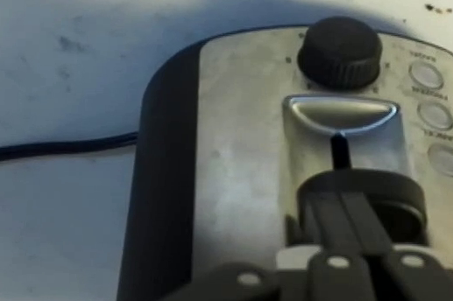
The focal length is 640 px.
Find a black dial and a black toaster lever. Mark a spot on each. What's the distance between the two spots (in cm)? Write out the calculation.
Black dial: pixel (341, 51), depth: about 21.6 cm
Black toaster lever: pixel (405, 193), depth: about 18.3 cm
Difference across the image: about 4.9 cm
Depth difference = 21.6 - 18.3 = 3.3 cm
Total distance = sqrt(difference across the image^2 + depth difference^2) = sqrt(4.9^2 + 3.3^2) = 5.9 cm
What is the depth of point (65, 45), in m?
0.277
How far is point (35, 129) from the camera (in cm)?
31.7
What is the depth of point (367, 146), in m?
0.217
